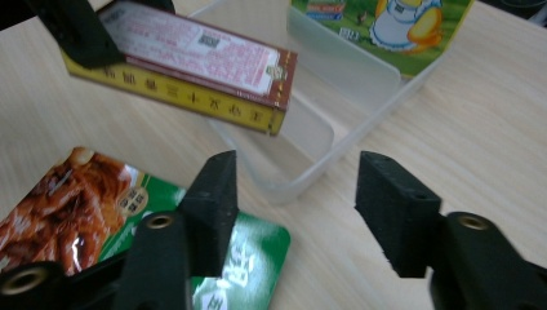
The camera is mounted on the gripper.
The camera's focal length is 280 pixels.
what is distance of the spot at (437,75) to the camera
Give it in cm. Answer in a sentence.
The z-distance from the camera to the spot at (437,75) is 29.1 cm.
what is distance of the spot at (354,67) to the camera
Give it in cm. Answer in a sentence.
The z-distance from the camera to the spot at (354,67) is 24.2 cm.
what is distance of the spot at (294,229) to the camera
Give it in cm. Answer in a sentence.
The z-distance from the camera to the spot at (294,229) is 21.7 cm.
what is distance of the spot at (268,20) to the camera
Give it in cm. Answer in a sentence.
The z-distance from the camera to the spot at (268,20) is 26.2 cm.
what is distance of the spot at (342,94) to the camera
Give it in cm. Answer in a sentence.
The z-distance from the camera to the spot at (342,94) is 28.1 cm.
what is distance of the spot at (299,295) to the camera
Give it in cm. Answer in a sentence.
The z-distance from the camera to the spot at (299,295) is 19.4 cm.
